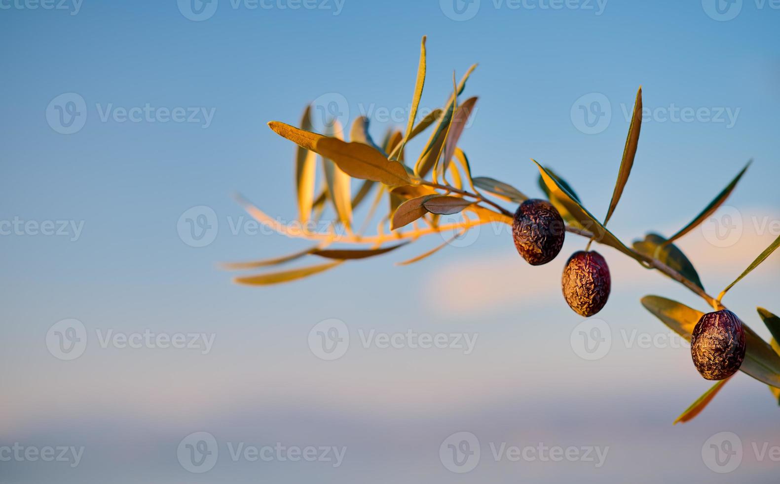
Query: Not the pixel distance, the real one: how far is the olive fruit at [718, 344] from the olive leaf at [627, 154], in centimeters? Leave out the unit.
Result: 6.3
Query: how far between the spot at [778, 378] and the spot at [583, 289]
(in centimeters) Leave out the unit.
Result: 7.2
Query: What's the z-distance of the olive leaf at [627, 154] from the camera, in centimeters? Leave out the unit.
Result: 24.5
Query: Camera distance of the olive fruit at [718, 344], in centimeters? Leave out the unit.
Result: 24.4
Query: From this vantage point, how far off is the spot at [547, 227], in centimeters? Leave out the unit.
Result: 25.2
